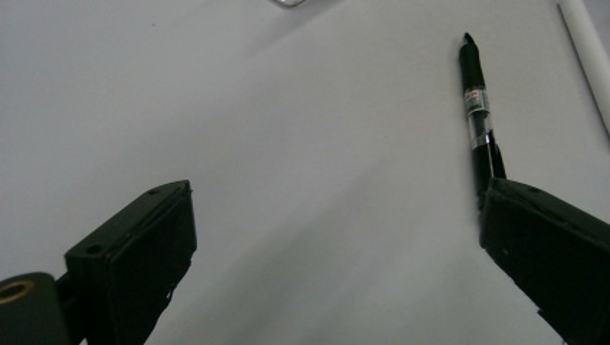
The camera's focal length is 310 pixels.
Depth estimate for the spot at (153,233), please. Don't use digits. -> seven centimetres
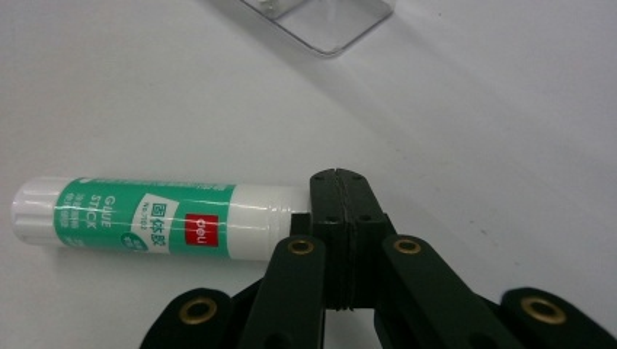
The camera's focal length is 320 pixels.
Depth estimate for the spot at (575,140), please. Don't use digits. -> fourteen centimetres
